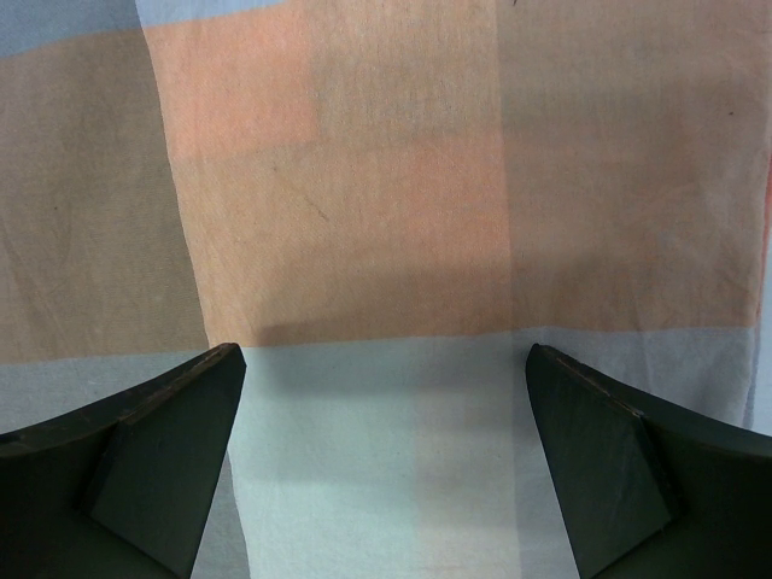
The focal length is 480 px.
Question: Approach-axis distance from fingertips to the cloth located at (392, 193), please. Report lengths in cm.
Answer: 3.3 cm from the fingertips.

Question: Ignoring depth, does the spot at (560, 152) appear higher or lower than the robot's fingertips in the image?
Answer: The spot at (560, 152) is higher in the image.

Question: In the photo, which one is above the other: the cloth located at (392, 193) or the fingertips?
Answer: The cloth located at (392, 193) appears above the fingertips in the photo.

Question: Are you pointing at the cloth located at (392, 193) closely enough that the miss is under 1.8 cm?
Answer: no

